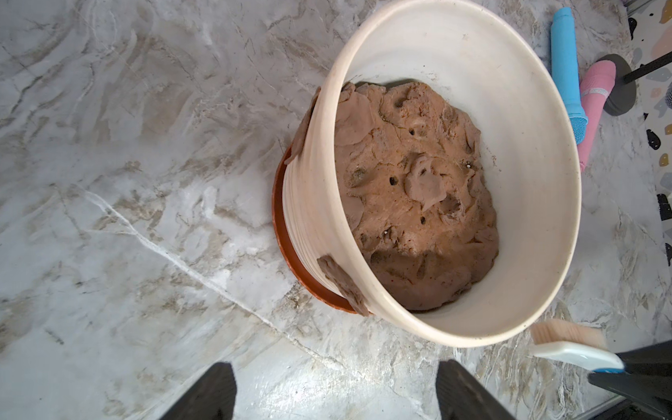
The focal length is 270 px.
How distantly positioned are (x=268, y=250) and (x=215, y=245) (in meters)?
0.052

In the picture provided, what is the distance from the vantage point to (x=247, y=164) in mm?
288

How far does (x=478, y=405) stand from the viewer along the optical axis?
6.8cm

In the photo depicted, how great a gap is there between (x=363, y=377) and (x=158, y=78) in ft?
1.204

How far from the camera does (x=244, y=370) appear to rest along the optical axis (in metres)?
0.261

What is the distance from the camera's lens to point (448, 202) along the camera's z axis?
228 millimetres

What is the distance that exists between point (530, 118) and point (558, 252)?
10.1 centimetres

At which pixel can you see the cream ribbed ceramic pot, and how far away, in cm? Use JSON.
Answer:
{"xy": [519, 141], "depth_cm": 23.0}

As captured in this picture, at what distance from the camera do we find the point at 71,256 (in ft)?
0.753

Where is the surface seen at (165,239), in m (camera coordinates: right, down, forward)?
(-0.162, 0.027, 0.254)

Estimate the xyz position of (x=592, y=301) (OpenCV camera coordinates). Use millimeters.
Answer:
(442, 147, 450)

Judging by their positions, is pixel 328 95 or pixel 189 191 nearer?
pixel 328 95

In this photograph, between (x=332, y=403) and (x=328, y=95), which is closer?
(x=328, y=95)

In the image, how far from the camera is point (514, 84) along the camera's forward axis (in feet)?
0.699

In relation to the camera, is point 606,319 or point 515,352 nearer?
point 515,352

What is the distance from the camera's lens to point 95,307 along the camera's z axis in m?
0.230

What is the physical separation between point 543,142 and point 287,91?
25.4 cm

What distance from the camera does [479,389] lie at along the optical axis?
0.074 metres
